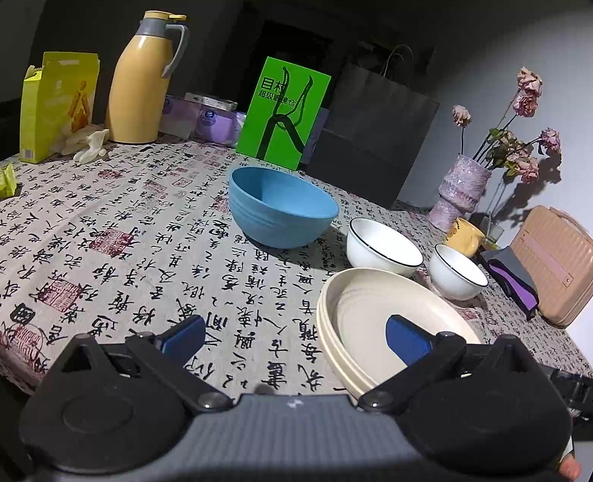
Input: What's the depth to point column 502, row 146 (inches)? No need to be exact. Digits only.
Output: 25
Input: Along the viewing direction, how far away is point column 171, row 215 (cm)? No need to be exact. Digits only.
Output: 35
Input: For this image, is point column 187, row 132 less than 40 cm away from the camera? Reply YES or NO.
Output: NO
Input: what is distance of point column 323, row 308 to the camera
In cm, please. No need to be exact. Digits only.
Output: 24
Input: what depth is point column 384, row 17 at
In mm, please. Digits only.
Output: 2890
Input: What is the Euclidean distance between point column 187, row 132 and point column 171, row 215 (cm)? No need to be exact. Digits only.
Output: 42
